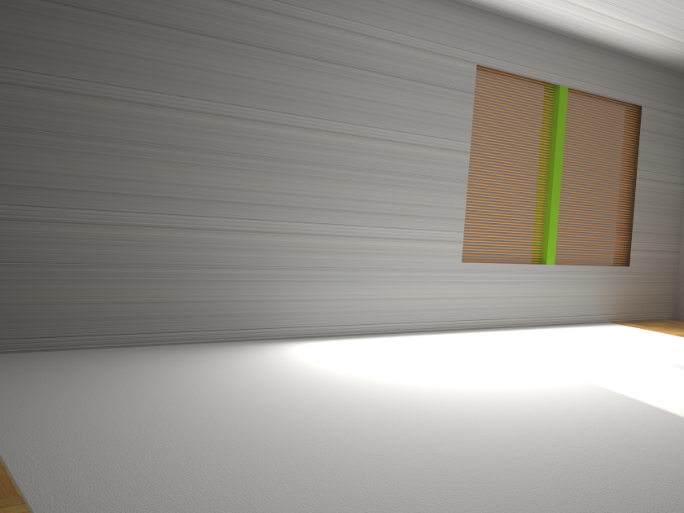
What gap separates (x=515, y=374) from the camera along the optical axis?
524 centimetres

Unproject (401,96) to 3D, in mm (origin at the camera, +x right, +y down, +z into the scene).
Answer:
(530, -1437, 6381)

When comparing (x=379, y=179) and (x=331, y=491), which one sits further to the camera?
(x=379, y=179)

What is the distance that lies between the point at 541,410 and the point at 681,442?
30.3 inches

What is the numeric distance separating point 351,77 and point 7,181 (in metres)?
2.84

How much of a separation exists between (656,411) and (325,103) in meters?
3.38

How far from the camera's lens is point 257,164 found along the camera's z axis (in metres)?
5.63

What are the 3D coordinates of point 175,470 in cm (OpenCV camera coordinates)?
(-67, 86, 298)

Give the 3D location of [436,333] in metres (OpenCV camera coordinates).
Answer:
(0.88, 0.72, 6.79)

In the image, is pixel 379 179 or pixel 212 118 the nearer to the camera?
pixel 212 118

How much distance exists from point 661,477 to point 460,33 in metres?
4.63

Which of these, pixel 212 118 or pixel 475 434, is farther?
pixel 212 118

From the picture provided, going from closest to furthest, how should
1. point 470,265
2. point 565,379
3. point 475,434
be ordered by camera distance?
point 475,434, point 565,379, point 470,265

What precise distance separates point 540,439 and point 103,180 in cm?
327

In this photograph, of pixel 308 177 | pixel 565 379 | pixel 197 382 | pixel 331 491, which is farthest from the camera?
pixel 308 177

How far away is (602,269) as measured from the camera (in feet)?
27.3

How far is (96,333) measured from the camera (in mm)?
5058

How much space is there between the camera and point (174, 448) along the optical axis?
10.6ft

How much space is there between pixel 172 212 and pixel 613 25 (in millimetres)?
4796

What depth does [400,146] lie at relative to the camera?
643 centimetres

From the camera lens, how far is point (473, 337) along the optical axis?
265 inches

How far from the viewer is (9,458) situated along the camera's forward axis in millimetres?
2979

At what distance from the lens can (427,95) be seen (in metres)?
6.56
